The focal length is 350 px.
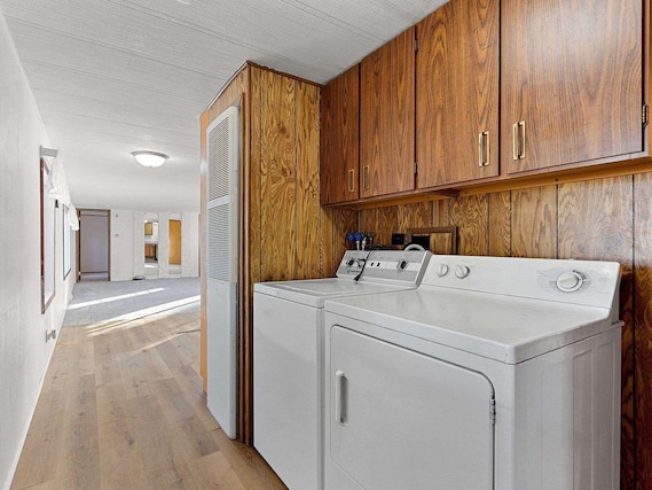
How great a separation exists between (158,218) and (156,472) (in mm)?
9965

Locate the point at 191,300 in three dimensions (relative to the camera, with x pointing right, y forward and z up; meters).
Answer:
(-2.57, 6.67, -1.05)

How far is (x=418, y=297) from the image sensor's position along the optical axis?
57.2 inches

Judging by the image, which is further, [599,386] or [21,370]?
[21,370]

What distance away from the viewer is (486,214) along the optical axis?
5.50 feet

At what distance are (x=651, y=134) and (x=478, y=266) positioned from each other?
705 mm

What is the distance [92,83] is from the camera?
7.26 feet

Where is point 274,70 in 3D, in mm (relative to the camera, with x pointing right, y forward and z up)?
(-308, 2084, 1036)

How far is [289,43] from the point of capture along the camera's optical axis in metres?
1.82

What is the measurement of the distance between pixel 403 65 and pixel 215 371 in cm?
206

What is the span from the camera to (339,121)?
210 centimetres

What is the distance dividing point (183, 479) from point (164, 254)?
10.1 m

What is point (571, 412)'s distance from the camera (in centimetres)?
95

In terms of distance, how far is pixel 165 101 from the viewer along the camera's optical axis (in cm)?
251

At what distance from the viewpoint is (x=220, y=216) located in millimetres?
2164

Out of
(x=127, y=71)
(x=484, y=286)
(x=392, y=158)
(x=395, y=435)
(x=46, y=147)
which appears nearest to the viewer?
(x=395, y=435)

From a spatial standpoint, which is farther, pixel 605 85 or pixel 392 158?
pixel 392 158

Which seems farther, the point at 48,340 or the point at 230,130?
the point at 48,340

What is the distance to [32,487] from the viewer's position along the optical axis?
5.34ft

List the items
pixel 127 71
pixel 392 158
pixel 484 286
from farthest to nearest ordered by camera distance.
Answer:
pixel 127 71, pixel 392 158, pixel 484 286

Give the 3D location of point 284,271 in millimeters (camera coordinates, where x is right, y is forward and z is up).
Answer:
(-249, 2102, -159)

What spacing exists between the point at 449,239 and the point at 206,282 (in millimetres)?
1630

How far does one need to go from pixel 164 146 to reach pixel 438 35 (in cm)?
305
